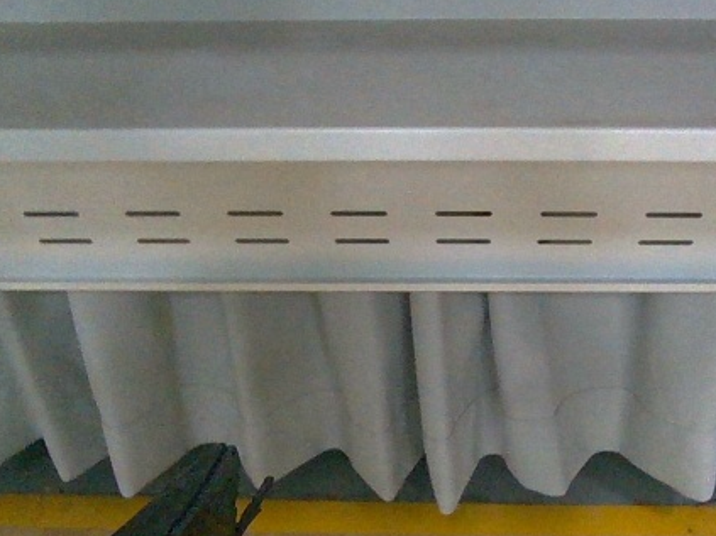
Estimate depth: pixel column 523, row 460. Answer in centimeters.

76.9 cm

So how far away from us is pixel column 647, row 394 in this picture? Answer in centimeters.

75.1 cm

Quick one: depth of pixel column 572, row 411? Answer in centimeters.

80.3 cm

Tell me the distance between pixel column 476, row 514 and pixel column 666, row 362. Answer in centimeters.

28.5 cm

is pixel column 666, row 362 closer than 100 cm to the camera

yes

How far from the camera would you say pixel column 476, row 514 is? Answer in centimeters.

78.1 cm

